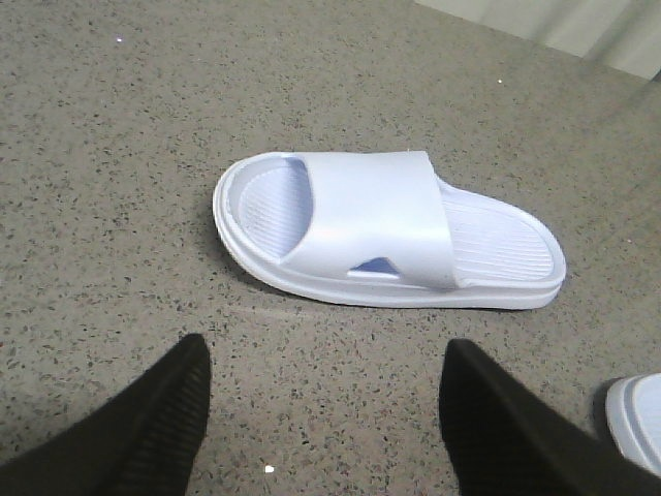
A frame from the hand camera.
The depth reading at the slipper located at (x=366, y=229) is 0.272 metres.
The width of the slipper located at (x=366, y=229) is 0.094 metres.
